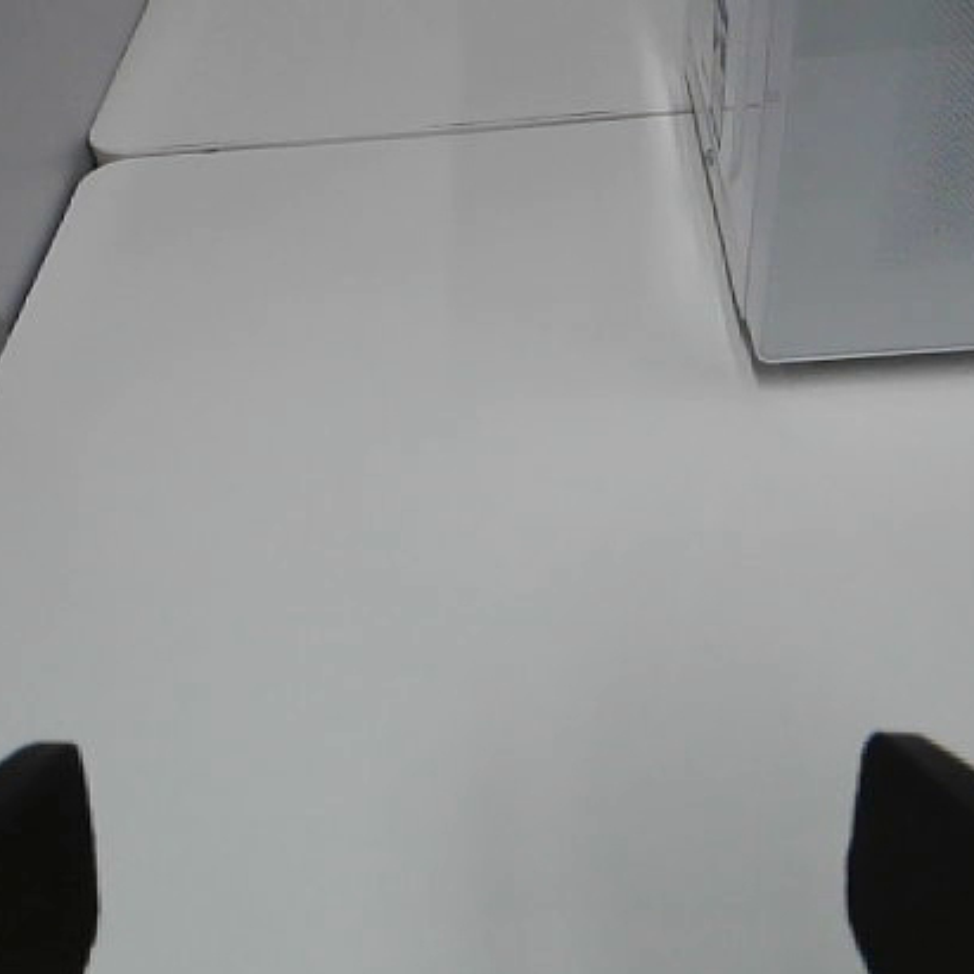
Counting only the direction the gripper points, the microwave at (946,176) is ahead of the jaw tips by 337 millimetres.
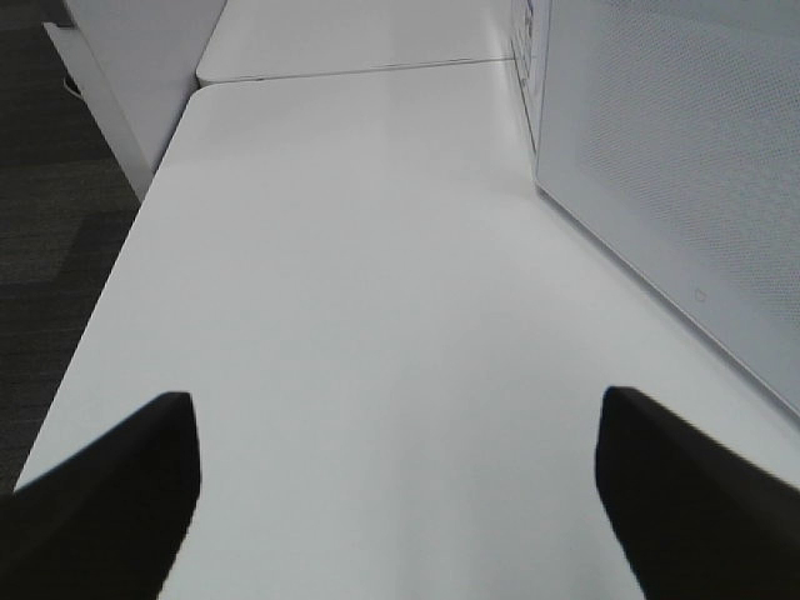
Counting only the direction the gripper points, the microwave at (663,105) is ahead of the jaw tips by 270 millimetres.
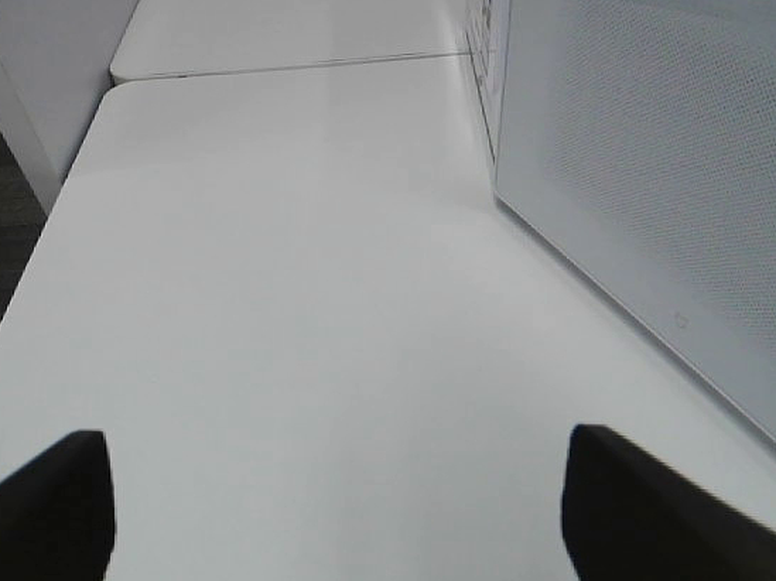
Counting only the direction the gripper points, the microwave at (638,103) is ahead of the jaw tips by 269 millimetres.
